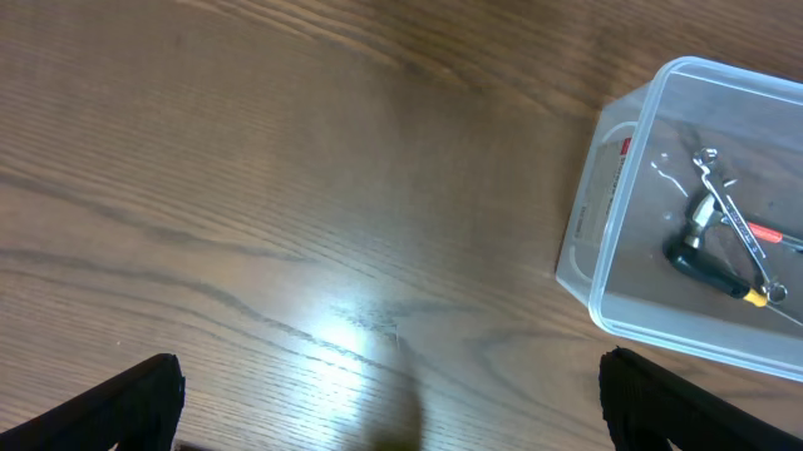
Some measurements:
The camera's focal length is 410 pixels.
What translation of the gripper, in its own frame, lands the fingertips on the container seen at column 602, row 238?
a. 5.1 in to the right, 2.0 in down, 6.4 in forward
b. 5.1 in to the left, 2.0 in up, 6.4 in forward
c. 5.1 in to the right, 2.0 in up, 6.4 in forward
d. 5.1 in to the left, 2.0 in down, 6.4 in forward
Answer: a. 5.1 in to the right, 2.0 in down, 6.4 in forward
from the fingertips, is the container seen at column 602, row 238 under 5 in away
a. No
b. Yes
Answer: a. No
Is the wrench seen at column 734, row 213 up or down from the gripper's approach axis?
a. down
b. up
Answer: a. down
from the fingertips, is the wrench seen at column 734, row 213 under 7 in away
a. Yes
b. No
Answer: b. No
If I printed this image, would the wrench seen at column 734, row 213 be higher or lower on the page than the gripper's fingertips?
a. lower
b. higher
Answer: b. higher
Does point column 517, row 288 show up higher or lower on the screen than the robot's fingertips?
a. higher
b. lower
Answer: a. higher
